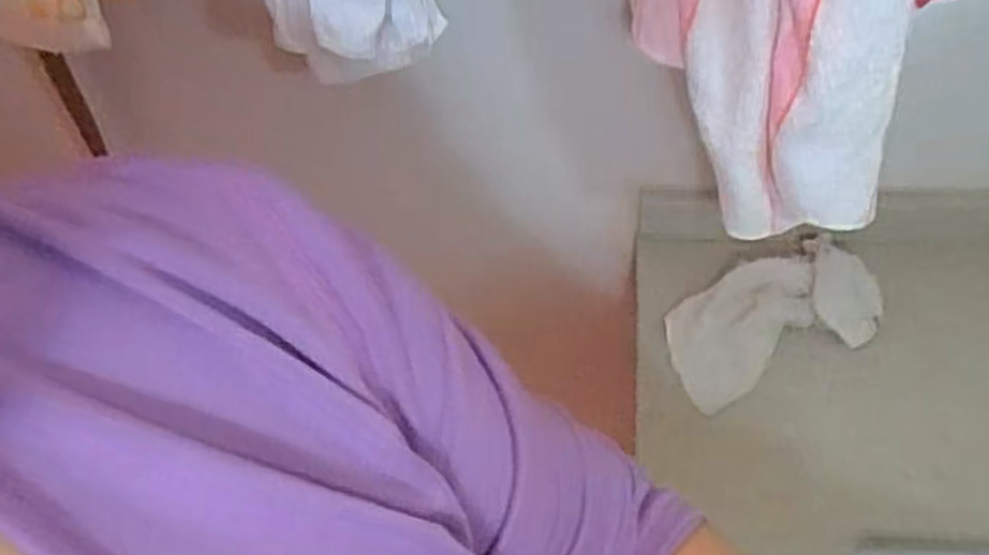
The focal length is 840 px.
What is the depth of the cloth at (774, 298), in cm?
63.5
